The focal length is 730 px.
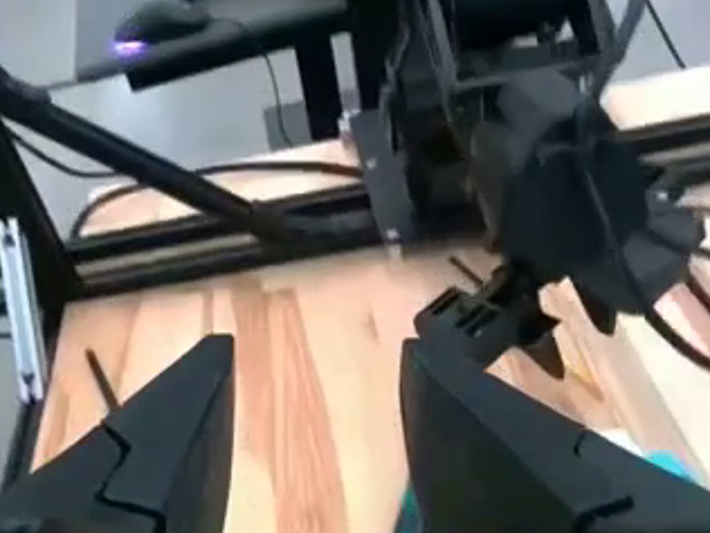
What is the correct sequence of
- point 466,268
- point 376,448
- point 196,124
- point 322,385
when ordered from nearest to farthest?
1. point 376,448
2. point 322,385
3. point 466,268
4. point 196,124

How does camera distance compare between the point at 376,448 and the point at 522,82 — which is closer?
the point at 522,82

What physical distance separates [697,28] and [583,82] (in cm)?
245.3

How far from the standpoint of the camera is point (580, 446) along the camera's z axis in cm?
7.6

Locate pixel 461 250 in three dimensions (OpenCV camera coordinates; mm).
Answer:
(88, -14, 644)

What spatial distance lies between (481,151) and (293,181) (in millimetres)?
398

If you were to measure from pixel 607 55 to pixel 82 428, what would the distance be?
0.445 m

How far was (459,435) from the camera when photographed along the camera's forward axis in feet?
0.279

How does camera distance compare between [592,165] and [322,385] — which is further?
[322,385]

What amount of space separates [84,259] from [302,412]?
28.5 centimetres

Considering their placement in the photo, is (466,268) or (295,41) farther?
(295,41)

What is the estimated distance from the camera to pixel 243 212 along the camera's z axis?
622mm

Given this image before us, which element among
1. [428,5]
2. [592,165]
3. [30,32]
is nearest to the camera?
[592,165]

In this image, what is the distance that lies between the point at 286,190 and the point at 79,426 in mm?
306

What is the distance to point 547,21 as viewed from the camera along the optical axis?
0.363 metres

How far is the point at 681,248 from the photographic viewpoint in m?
0.381

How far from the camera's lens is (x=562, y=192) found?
32.9 cm

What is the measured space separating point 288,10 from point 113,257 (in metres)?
0.418

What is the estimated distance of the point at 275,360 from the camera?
578mm

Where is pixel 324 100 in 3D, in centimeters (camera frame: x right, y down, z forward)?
(-5.1, -26.1, 114.3)

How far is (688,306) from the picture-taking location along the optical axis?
1.888 ft

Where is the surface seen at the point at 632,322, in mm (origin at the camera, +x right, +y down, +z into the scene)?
(200, 41, 569)

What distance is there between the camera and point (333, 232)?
65.1cm
